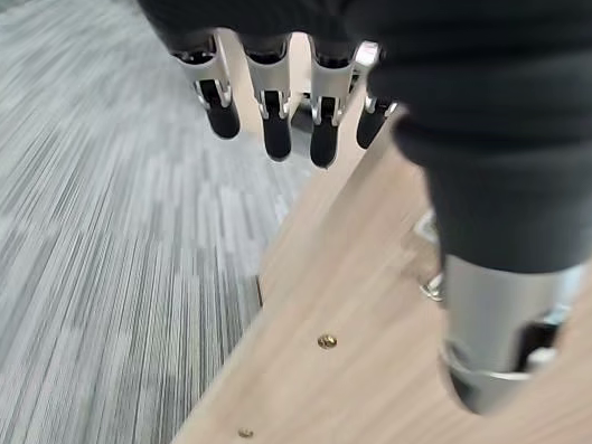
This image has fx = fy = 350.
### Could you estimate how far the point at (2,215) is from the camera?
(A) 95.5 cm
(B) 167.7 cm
(A)

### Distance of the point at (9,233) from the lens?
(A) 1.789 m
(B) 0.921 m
(B)

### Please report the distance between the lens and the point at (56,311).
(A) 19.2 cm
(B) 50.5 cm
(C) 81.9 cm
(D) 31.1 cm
(C)

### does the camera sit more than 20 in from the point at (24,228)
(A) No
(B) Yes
(B)

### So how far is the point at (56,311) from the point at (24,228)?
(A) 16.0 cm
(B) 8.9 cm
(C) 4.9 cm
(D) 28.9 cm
(D)

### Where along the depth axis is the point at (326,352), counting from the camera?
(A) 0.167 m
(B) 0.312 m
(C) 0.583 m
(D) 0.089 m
(A)

